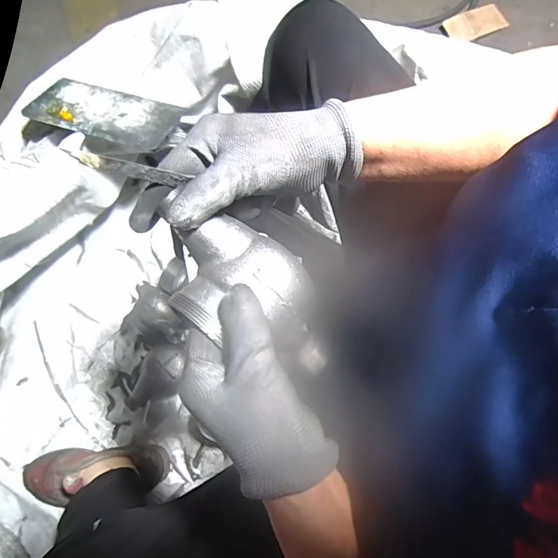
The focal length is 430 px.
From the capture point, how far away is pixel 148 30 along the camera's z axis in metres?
0.710

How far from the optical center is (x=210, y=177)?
0.854 feet

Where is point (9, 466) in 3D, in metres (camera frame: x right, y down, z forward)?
(-0.453, 0.315, 0.719)

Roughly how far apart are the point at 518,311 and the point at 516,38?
1109mm

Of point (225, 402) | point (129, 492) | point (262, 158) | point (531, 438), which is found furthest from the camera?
point (129, 492)

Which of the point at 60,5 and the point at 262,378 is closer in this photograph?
the point at 262,378

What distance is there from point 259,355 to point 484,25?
3.746 ft

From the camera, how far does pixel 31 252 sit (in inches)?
27.44

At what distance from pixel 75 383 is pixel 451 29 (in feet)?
3.695

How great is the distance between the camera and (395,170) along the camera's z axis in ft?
1.007

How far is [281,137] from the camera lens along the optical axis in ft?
0.863

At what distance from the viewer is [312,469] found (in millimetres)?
228

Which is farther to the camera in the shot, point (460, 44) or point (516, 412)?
point (460, 44)

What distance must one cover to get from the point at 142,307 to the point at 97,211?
19.2 centimetres

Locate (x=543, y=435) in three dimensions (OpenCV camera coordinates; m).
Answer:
(0.106, 0.063, 0.171)

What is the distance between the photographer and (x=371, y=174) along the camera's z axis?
307mm

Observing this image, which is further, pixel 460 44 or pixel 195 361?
pixel 460 44

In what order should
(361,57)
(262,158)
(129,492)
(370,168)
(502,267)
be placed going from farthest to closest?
(129,492) > (361,57) > (370,168) > (262,158) > (502,267)

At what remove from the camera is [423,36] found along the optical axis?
62.8cm

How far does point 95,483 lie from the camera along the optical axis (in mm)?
579

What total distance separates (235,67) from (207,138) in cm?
39.5

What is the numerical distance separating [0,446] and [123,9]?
1.037 meters

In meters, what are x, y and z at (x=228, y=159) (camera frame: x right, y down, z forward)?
(-0.031, -0.073, 0.262)
